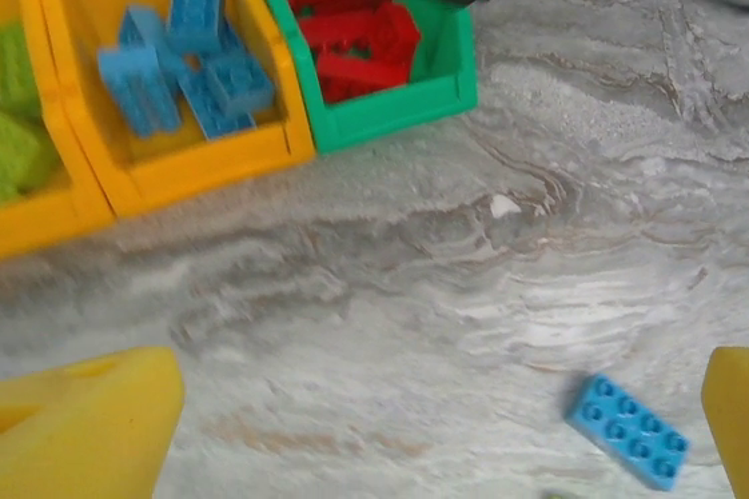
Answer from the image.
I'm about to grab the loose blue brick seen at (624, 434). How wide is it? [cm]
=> 3.3 cm
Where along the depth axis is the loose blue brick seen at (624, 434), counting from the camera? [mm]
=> 295 mm
